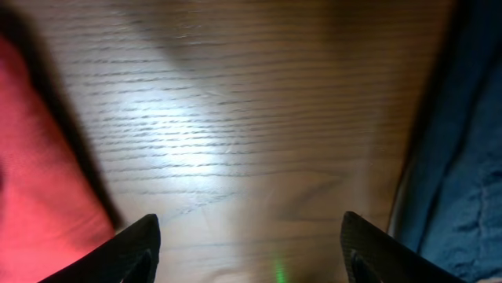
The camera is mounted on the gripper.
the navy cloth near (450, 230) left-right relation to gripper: right
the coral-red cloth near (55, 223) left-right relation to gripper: left
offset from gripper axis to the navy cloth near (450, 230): 17 cm right / 9 cm down
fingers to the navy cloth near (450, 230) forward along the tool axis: 10 cm
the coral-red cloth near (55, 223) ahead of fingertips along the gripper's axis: 5 cm
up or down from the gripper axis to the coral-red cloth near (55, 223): down
